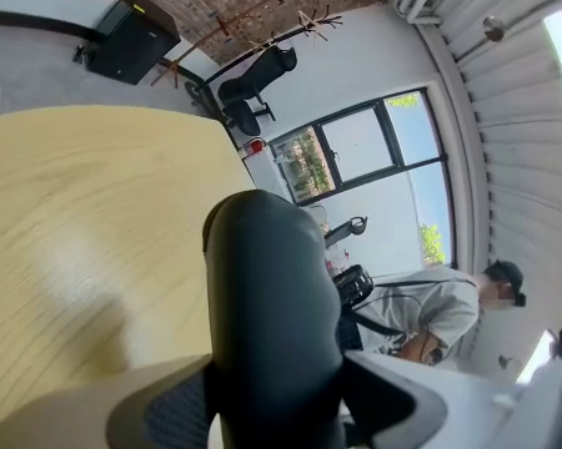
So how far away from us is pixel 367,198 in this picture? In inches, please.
89.8 in
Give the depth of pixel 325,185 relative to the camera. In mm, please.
2362 mm
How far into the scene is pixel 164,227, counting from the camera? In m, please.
0.187 m
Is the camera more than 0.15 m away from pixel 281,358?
no
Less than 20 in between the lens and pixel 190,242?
yes
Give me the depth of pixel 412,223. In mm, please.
2233 mm
